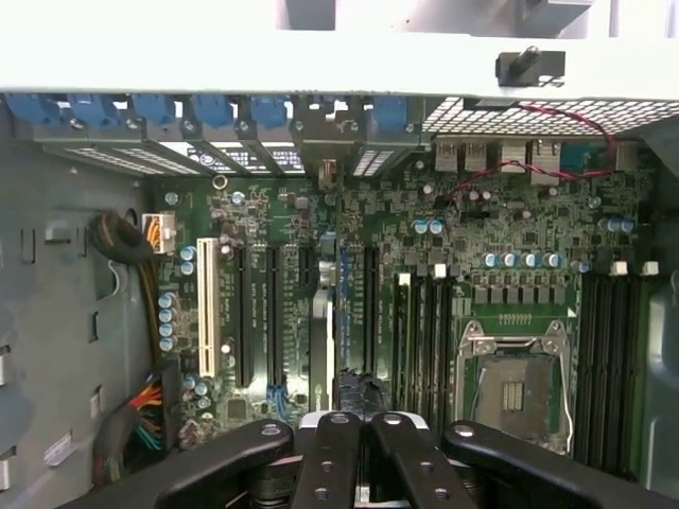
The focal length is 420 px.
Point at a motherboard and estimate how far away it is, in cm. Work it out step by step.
Position in the image: (428, 281)
Edge pixels: (160, 298), (582, 304)
Size in pixels = √((582 - 160)² + (304 - 298)²) = 422 px
Physical size ≈ 27.3 cm
Depth = focal length · physical size / size in pixels = 420 · 27.3 / 422 = 27.2 cm
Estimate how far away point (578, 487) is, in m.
0.079
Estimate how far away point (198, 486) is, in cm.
8.1
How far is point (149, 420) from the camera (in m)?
0.238
